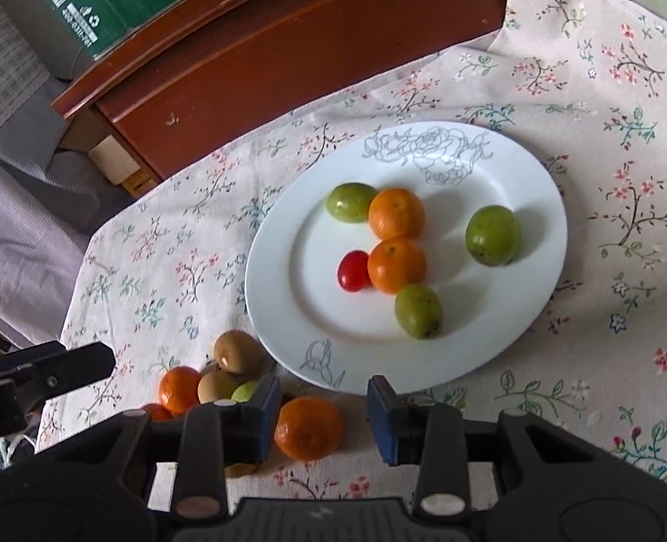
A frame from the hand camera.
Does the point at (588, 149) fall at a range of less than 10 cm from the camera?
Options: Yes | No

No

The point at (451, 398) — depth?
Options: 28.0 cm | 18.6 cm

18.6 cm

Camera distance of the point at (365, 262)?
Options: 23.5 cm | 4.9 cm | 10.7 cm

23.5 cm

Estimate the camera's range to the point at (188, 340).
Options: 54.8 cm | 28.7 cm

28.7 cm

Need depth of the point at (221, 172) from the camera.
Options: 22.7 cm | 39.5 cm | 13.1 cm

39.5 cm

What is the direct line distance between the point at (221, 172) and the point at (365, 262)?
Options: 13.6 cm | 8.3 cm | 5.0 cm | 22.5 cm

22.5 cm

